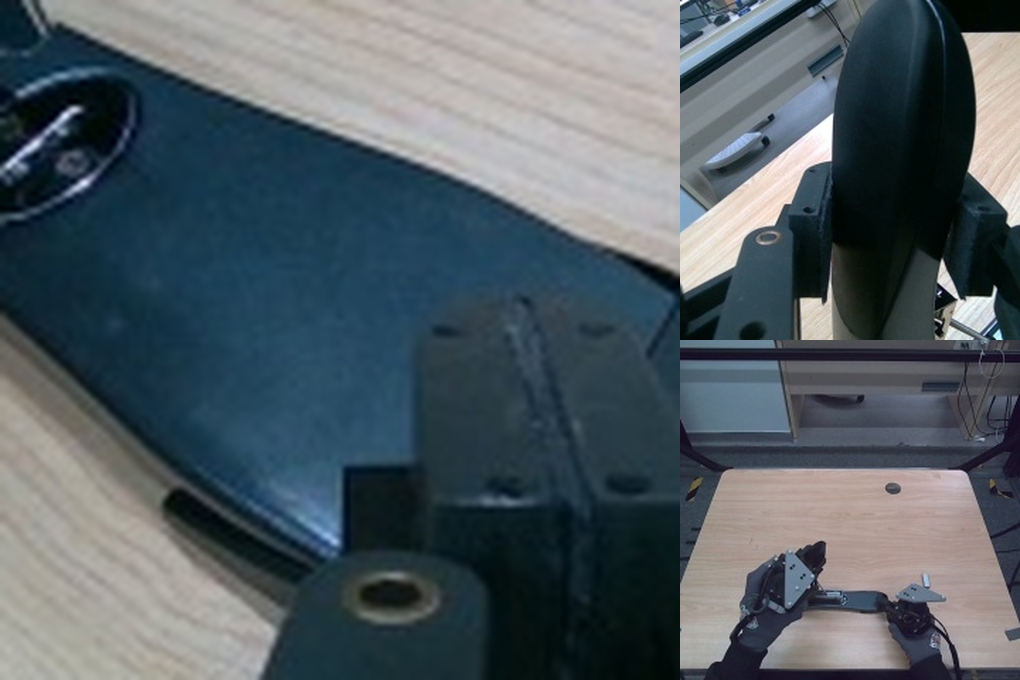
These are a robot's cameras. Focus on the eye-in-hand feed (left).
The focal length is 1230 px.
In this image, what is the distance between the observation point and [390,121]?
17.1 centimetres

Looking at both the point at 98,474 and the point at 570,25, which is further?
the point at 570,25

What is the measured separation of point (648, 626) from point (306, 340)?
0.06 meters

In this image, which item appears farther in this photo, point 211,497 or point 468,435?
point 211,497

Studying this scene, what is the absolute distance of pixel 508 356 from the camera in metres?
0.09

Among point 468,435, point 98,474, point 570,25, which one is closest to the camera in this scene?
point 468,435

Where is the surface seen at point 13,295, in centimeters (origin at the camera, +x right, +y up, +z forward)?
(-3.8, 0.5, 14.5)

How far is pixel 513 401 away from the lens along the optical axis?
3.36 inches

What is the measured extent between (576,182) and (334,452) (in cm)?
6.3

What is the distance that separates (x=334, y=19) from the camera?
18.8 centimetres

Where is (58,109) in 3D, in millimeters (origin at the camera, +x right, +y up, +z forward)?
(-36, 30, 158)

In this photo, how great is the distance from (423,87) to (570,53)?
0.070 ft

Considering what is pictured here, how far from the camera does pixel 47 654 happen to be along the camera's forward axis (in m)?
0.13

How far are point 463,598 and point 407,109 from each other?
11.3cm

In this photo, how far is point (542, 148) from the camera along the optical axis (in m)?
0.16

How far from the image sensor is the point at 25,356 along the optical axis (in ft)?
0.49

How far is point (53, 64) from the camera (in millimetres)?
163

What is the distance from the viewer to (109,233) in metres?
0.15

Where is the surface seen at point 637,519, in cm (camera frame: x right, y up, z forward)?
(1.8, -1.1, 7.3)

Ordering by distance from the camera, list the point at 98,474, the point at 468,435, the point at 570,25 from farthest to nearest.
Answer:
the point at 570,25 > the point at 98,474 > the point at 468,435

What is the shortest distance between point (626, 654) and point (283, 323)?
0.213 feet

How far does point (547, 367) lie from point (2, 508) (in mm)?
80
